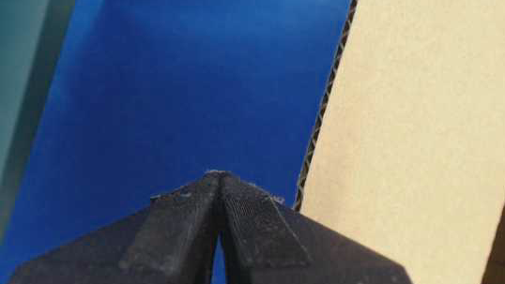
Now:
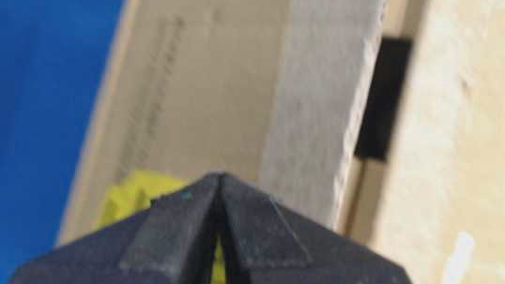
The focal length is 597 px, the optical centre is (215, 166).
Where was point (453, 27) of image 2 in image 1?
out of view
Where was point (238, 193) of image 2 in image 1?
on the gripper
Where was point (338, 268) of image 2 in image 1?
on the gripper
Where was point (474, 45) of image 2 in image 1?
out of view
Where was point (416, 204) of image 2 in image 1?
out of view
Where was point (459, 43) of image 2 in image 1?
out of view
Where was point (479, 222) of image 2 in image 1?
out of view
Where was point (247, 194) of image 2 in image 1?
on the gripper
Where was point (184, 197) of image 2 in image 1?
on the gripper
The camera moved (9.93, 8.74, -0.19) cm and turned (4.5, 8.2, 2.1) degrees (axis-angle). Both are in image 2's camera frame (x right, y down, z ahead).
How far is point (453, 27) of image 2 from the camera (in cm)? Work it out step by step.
Match in image 1: out of view, so can't triangulate
Estimated depth ≈ 24.8 cm
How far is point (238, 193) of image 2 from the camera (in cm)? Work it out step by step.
Match in image 1: it moves with the camera, so can't triangulate
Estimated depth ≈ 12.8 cm
